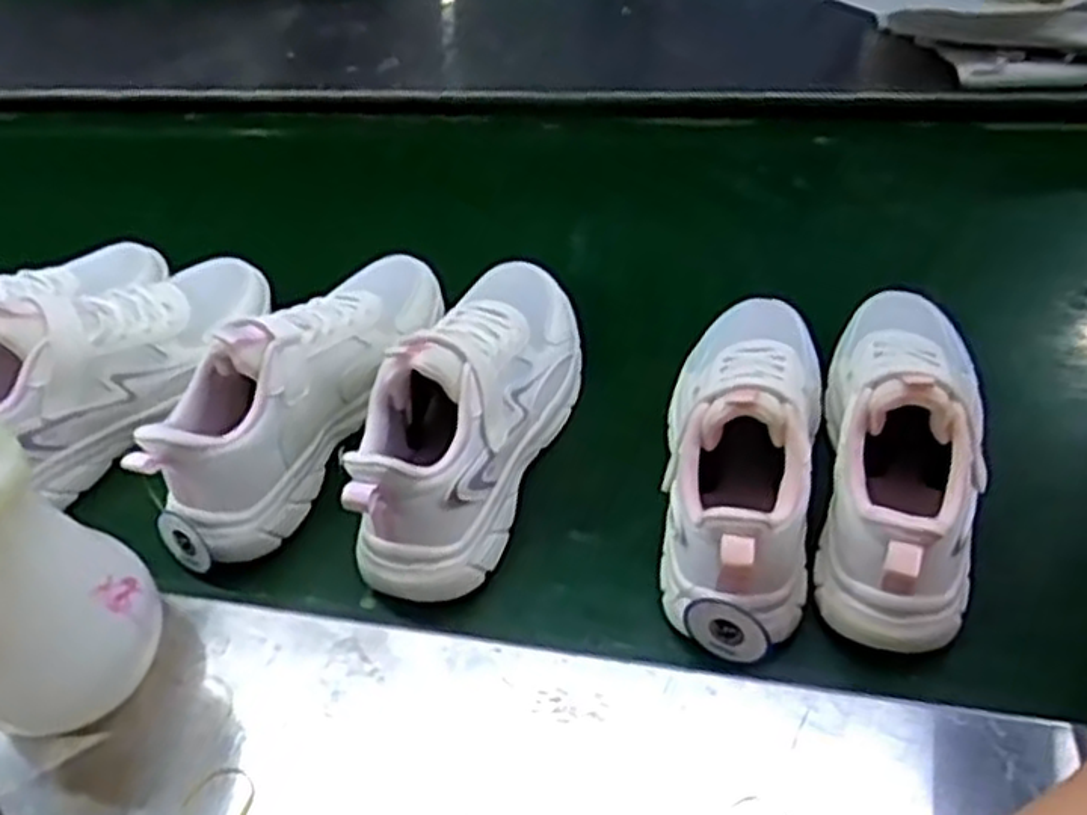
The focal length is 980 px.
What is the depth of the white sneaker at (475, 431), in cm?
64.8
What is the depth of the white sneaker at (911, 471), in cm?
57.4
